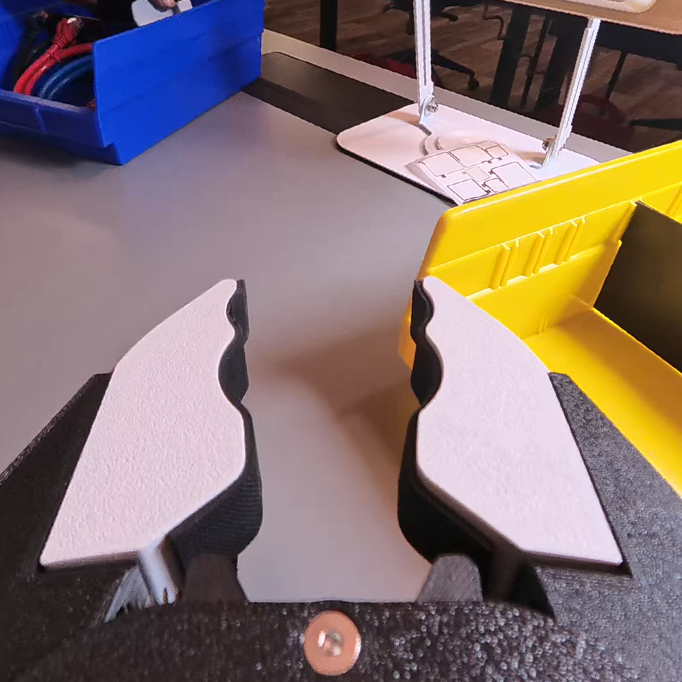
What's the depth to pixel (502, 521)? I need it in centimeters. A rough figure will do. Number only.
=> 7
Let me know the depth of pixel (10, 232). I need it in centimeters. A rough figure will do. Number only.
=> 34
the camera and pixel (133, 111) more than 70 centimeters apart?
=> No
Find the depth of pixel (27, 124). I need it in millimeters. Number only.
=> 396
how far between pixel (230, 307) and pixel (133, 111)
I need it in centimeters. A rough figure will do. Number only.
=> 38
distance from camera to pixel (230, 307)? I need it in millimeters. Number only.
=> 113
